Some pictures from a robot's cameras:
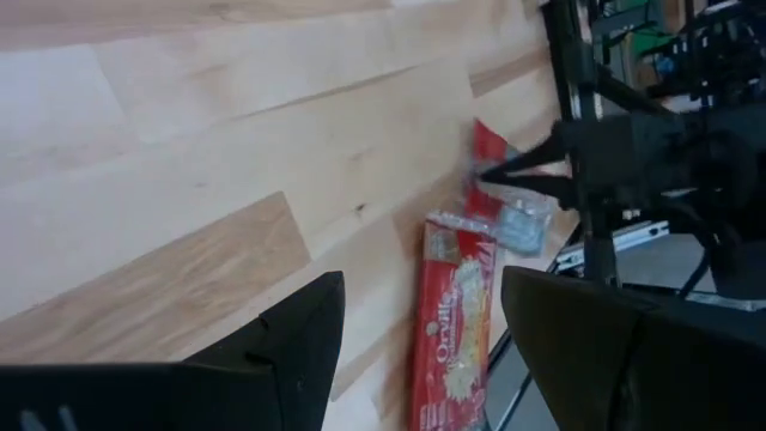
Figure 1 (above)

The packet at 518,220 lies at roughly 39.3 cm from the camera.
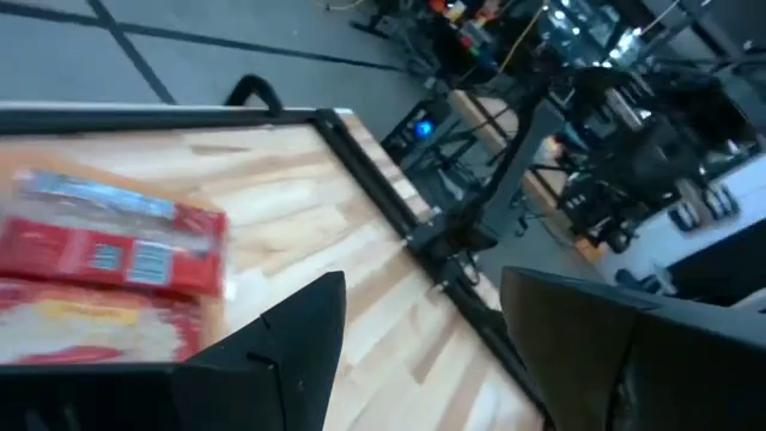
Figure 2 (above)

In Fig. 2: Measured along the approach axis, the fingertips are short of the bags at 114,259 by 20.5 cm.
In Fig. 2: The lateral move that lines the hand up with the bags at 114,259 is 24.8 cm to the left.
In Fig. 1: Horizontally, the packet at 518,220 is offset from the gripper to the right.
